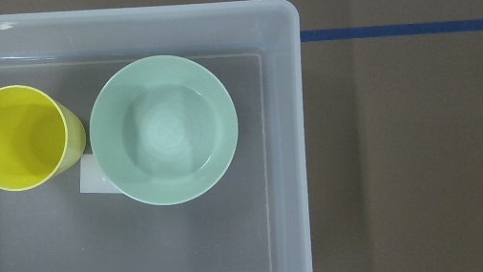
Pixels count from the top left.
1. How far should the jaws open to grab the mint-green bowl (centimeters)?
12.0cm
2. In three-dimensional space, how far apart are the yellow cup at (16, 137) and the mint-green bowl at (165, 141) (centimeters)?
12.8cm
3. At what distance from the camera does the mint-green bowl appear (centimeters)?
40.0cm
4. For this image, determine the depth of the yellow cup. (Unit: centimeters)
38.1cm
